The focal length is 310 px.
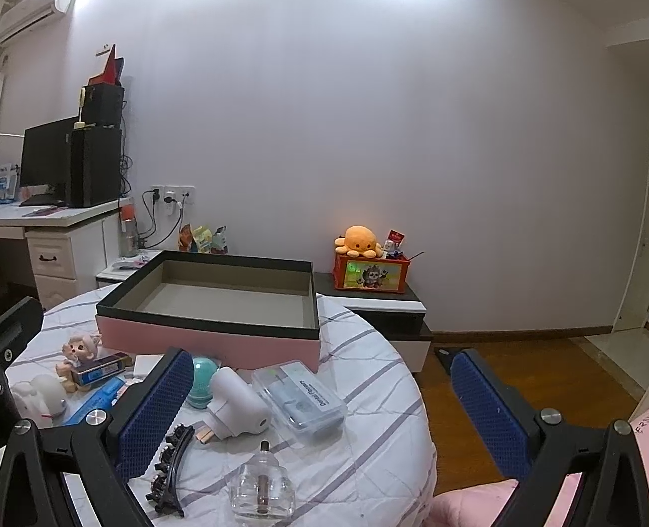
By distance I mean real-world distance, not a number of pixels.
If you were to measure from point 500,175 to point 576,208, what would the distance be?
73.6 cm

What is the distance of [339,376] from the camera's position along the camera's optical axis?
338 mm

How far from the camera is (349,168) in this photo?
1.432 metres

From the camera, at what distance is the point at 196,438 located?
0.734 feet

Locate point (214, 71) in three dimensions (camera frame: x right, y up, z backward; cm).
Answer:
(-53.0, 93.5, -122.6)

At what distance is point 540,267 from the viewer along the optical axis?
167.2 centimetres

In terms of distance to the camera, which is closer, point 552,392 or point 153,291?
point 153,291

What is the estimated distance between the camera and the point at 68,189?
1.014m

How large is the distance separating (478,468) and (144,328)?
3.902 ft

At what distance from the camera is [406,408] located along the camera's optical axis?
293 millimetres

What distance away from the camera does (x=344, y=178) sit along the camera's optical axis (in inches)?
56.85

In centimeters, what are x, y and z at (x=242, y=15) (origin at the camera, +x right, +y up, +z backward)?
(-40.2, 124.4, -113.5)

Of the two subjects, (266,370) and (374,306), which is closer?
(266,370)

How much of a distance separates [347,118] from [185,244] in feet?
3.128

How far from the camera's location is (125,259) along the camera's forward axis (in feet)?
4.164

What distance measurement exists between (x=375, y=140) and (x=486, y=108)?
68.4 cm

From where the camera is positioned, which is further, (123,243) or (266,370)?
(123,243)
